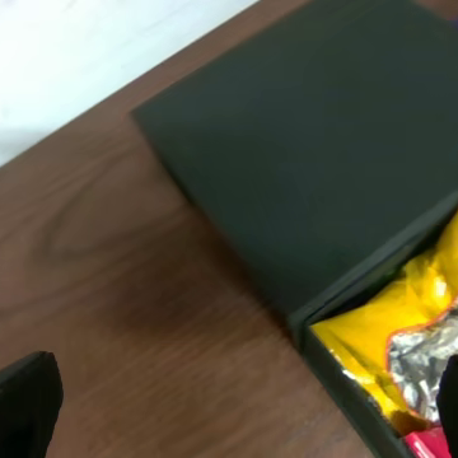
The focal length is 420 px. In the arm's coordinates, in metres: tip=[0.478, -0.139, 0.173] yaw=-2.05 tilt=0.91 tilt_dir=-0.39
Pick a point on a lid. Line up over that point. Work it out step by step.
Lid: at (340, 122)
Going straight down, the gripper lands at: (275, 407)
Offset right in the image ≈ 0.045 m
Offset up in the image ≈ 0.150 m
Image right, in the arm's axes = (cos(yaw), sin(yaw)) = (cos(-2.05), sin(-2.05)) = (-0.461, -0.887)
Image up, in the arm's axes = (-sin(yaw), cos(yaw)) = (0.887, -0.461)
Move = offset right * image right + offset up * image up = 0.045 * (-0.461, -0.887) + 0.150 * (0.887, -0.461) = (0.112, -0.109) m
New position = tip + move = (0.478, -0.139) + (0.112, -0.109) = (0.590, -0.248) m
Distance to move = sqrt(0.112^2 + (-0.109)^2) = 0.156 m
Lined up already (within 0.02 m)? 0.156 >= 0.02, so no
